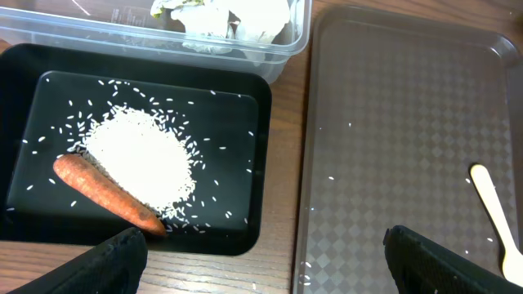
**Shift the hand to face the black tray at x=51, y=76: how much over and up or down?**
Left by 23.9 centimeters; up by 1.4 centimeters.

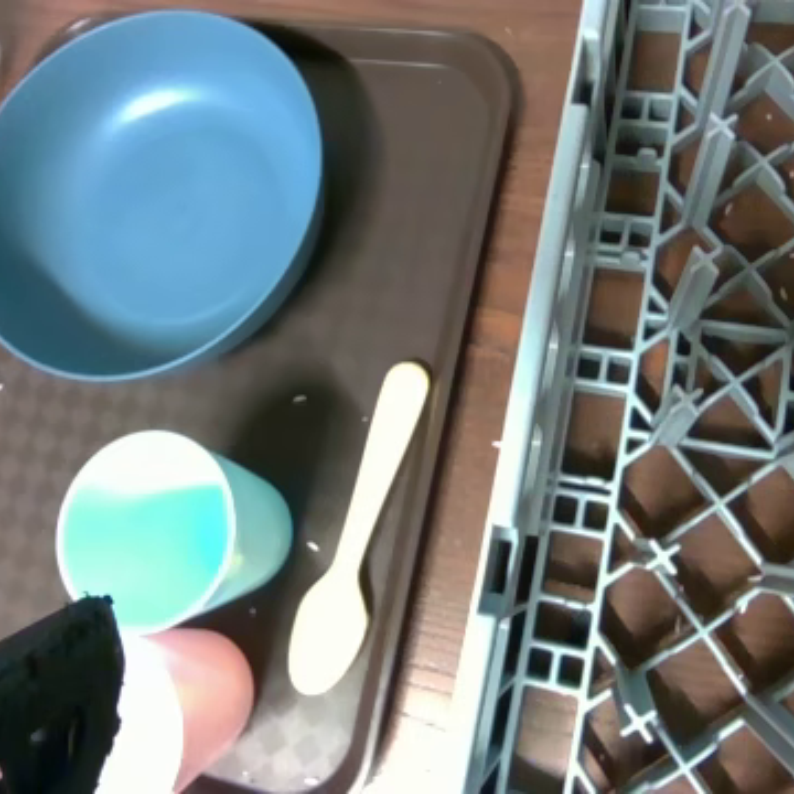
**Shift the hand to face the brown tray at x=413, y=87: how much over and up or down?**
Left by 2.8 centimeters; up by 6.1 centimeters.

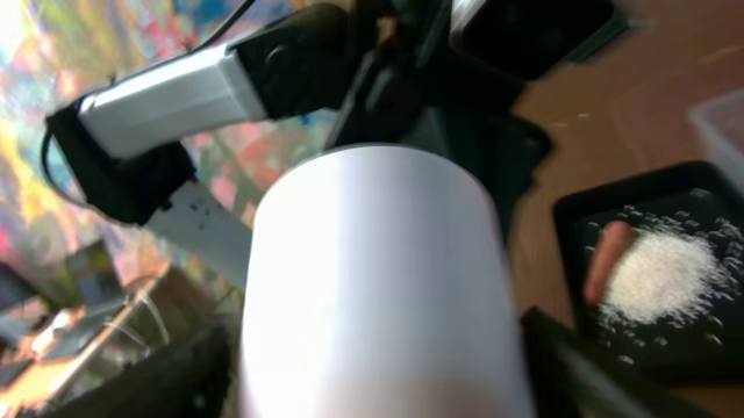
**Shift the hand to face the black tray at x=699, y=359: how much over and up or down?**
Right by 30.0 centimeters; down by 19.7 centimeters.

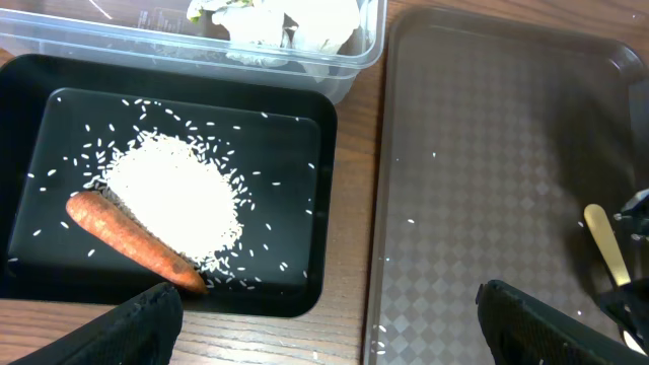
**Shift the hand to face the black tray at x=62, y=94: how much over and up or down?**
Left by 24.0 centimeters; up by 1.4 centimeters.

